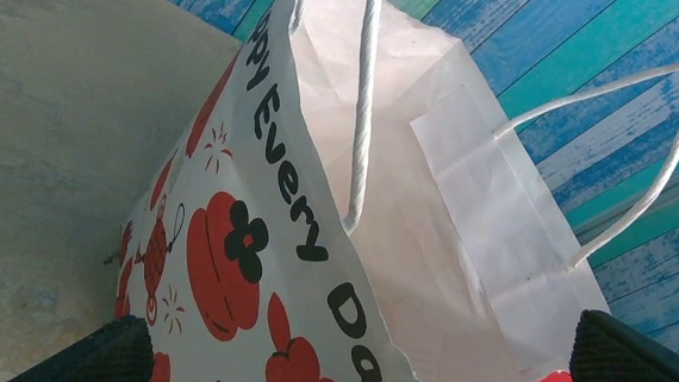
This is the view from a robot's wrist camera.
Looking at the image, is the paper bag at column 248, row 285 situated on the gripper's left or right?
Looks like left.
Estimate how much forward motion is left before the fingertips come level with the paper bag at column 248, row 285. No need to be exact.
6 cm.
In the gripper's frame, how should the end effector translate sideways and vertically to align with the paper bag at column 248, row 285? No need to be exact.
The gripper should go 4 cm left and 4 cm down.
